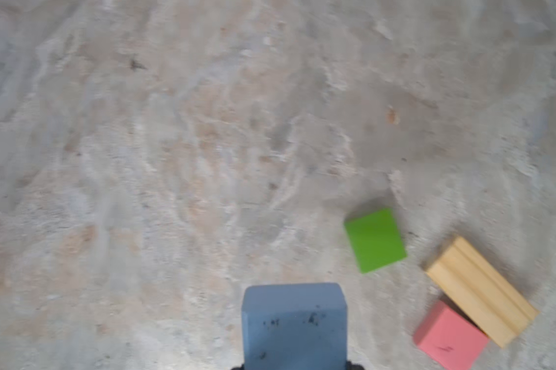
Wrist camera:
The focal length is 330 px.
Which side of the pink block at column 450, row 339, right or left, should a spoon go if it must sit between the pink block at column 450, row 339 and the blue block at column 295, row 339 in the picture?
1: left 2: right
1

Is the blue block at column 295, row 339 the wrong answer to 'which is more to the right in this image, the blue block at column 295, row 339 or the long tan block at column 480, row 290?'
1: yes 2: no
1

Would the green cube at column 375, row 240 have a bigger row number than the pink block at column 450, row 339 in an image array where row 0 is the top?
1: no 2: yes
1

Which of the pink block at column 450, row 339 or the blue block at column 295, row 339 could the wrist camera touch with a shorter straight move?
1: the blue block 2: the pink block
1

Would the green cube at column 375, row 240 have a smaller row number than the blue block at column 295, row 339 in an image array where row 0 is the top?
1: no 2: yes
2

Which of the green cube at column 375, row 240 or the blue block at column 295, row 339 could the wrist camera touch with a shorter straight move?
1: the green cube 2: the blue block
2

